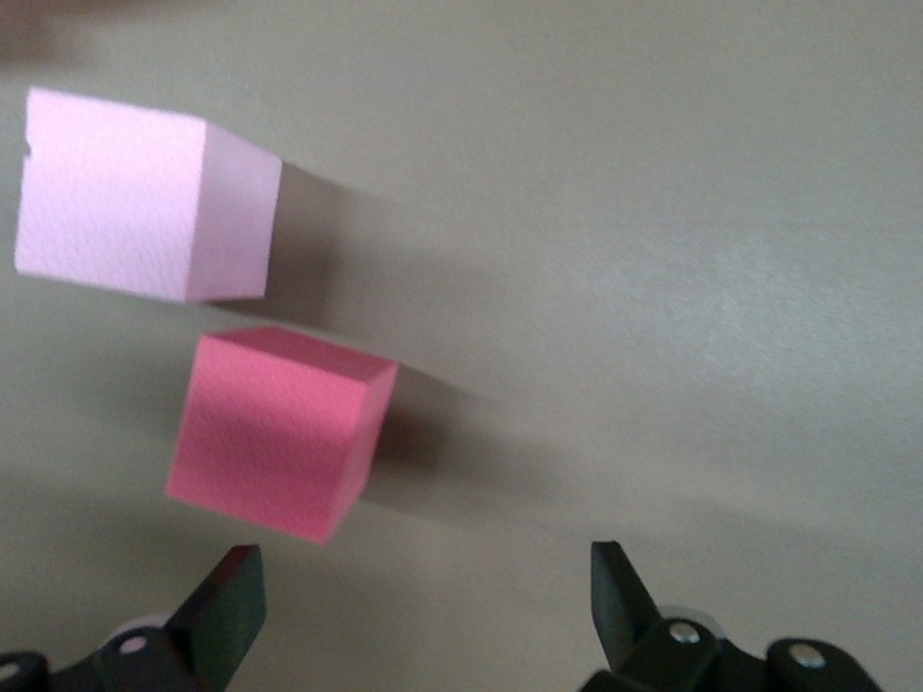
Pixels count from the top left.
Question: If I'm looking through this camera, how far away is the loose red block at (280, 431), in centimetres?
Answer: roughly 18.9 cm

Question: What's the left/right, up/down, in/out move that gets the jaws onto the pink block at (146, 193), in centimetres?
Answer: 8.9 cm to the left, 10.6 cm up, 2.4 cm forward

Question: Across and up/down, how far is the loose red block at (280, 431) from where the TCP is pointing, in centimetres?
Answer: 5.1 cm to the left, 2.8 cm up

